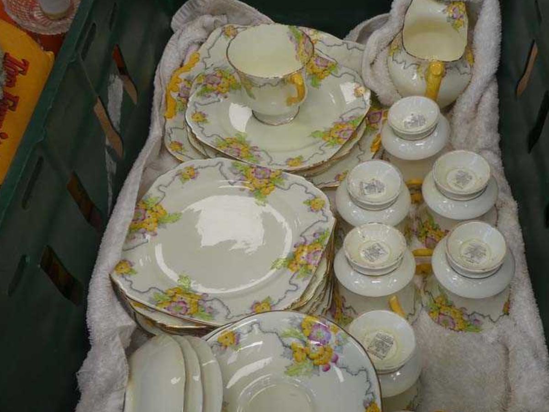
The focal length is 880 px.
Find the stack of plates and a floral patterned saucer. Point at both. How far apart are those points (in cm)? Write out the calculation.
Stack of plates: pixel (282, 146), depth ~ 73.3 cm
Floral patterned saucer: pixel (223, 241), depth ~ 67.5 cm
Offset across the image ~ 9.1 cm
Depth offset = 73.3 - 67.5 = 5.8 cm
Distance = sqrt(offset across the image**2 + depth offset**2) = sqrt(9.1**2 + 5.8**2) = 10.8 cm
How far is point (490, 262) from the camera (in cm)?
61.4
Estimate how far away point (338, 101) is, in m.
0.757
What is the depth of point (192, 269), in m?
0.660
